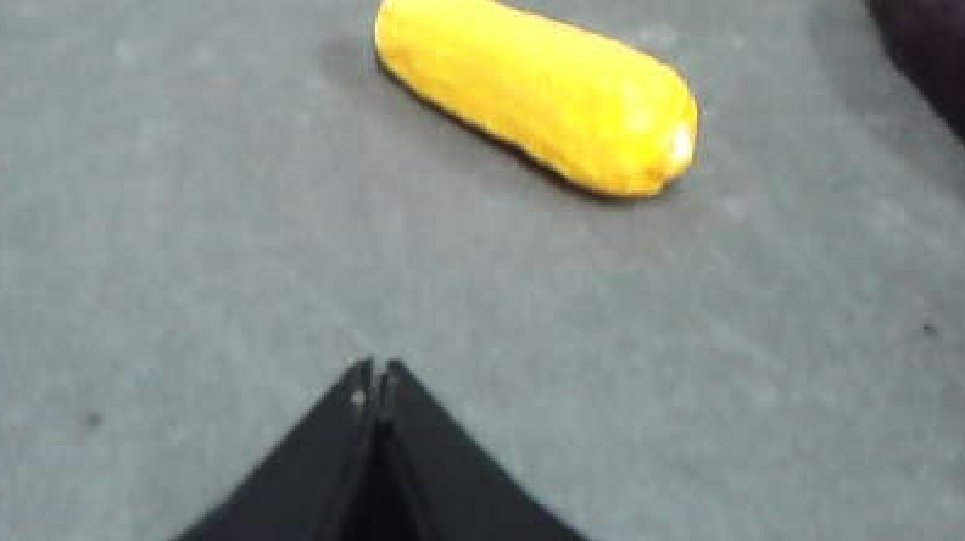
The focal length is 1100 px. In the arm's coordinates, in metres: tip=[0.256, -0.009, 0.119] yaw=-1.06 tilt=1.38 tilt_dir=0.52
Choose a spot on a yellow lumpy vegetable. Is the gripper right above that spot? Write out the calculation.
Yellow lumpy vegetable: pixel (534, 88)
Spot straight below the gripper: below the picture
Error right in the picture ~ 0.048 m
Error up in the picture ~ 0.210 m
Picture right, in the arm's axes = (cos(yaw), sin(yaw)) = (cos(-1.06), sin(-1.06)) = (0.489, -0.872)
Picture up, in the arm's axes = (-sin(yaw), cos(yaw)) = (0.872, 0.489)
Move = error right * picture right + error up * picture up = 0.048 * (0.489, -0.872) + 0.210 * (0.872, 0.489) = (0.207, 0.061) m
Goal = tip + move = (0.256, -0.009) + (0.207, 0.061) = (0.463, 0.052) m
Distance to move = sqrt(0.207**2 + 0.061**2) = 0.216 m
Lined up (within 0.02 m)? 0.216 >= 0.02, so no
